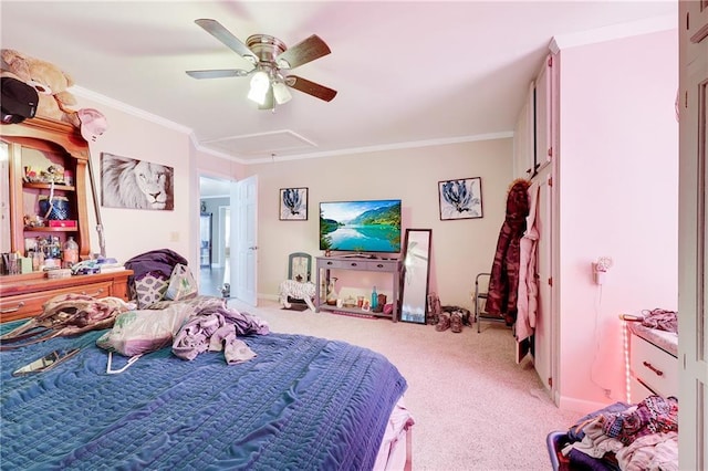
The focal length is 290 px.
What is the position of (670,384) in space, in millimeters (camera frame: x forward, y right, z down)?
(1394, 1525, 716)

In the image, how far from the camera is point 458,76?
240cm

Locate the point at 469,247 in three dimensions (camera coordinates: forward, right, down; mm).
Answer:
(3947, 1575, 158)

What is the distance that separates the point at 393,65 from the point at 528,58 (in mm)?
994

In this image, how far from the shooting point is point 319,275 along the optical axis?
431cm

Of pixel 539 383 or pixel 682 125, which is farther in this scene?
pixel 539 383

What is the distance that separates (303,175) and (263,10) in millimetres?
3197

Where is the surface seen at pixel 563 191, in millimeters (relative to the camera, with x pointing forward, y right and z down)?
(1926, 1394, -291)

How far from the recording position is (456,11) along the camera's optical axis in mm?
1680

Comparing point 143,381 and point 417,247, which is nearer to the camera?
point 143,381

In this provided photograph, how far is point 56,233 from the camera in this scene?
2463 mm

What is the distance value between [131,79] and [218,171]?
7.48ft

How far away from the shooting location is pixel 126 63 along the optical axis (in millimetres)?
2207

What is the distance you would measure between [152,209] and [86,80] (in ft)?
4.20

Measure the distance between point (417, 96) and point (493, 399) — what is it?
2.63 m

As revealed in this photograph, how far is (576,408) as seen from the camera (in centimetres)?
194

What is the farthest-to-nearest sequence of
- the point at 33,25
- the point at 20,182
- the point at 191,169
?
the point at 191,169
the point at 20,182
the point at 33,25

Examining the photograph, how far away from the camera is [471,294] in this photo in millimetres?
3934

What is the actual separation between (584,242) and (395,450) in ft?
5.70

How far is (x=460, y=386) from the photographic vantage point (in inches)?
89.7

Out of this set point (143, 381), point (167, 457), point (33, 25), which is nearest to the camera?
point (167, 457)

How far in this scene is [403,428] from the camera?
4.11 feet
